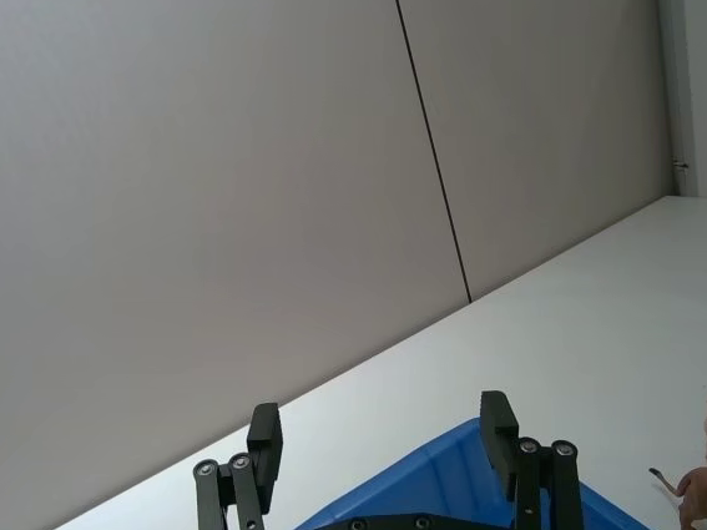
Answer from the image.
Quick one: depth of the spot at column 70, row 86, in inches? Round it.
16 inches or so.
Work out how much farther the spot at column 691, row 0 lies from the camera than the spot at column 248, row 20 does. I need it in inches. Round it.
8 inches farther.
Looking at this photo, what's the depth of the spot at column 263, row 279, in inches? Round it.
Roughly 20 inches from the viewpoint.
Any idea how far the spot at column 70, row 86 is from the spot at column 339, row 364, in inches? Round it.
Straight line: 15 inches.
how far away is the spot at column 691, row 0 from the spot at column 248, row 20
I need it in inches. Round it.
Approximately 25 inches.
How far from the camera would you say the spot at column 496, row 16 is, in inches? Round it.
24 inches from the camera.
